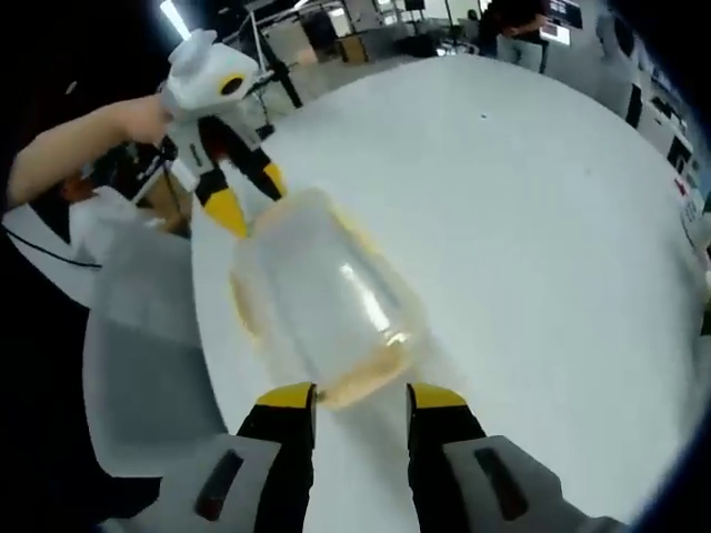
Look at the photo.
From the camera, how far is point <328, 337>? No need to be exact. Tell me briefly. From where the picture was taken, point <328, 337> is about 22 cm away.
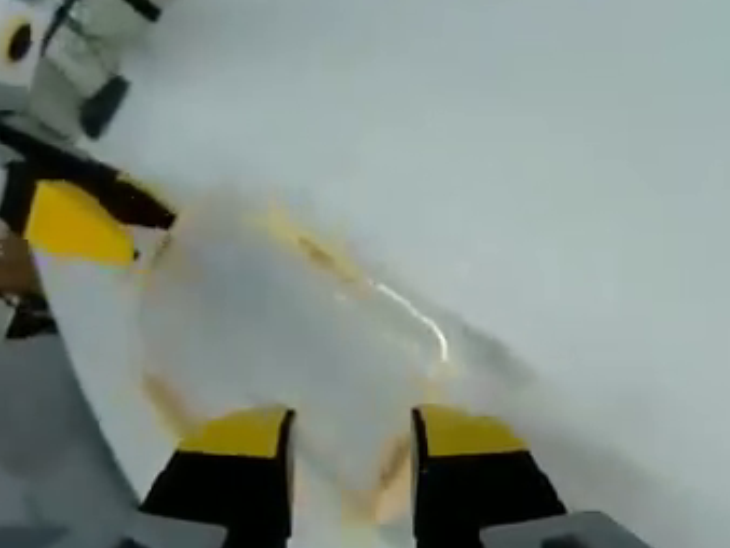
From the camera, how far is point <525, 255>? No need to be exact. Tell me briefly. From where the picture was taken, point <525, 255> is about 22 cm away.
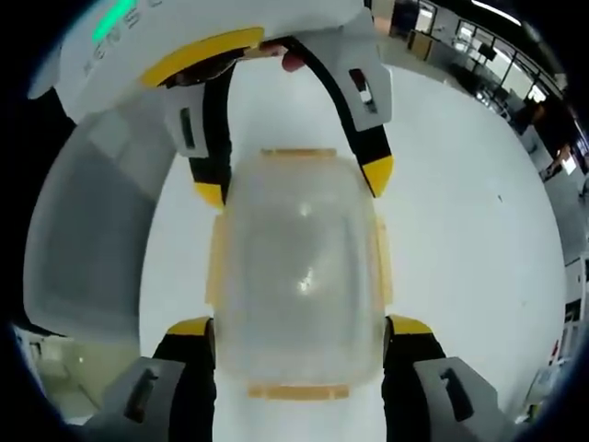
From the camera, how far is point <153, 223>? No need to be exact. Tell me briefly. From where the picture was taken, point <153, 223> is about 21 cm away.
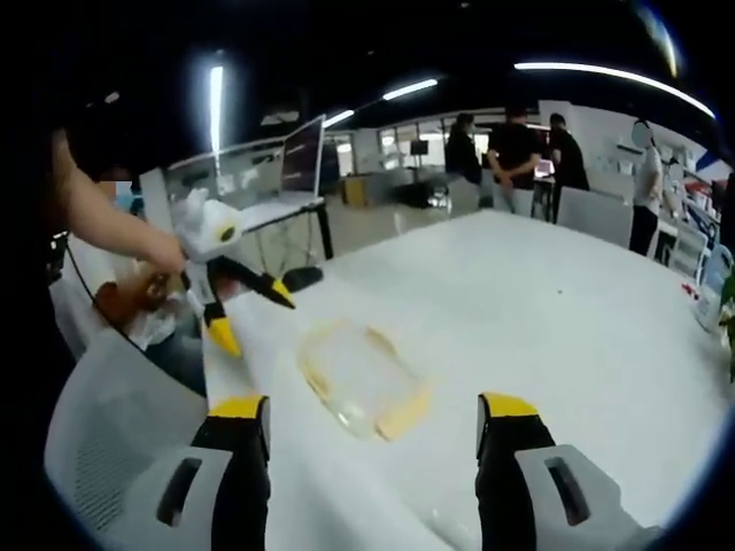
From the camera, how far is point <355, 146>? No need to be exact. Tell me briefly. From where the picture was taken, point <355, 146> is about 491 cm away.
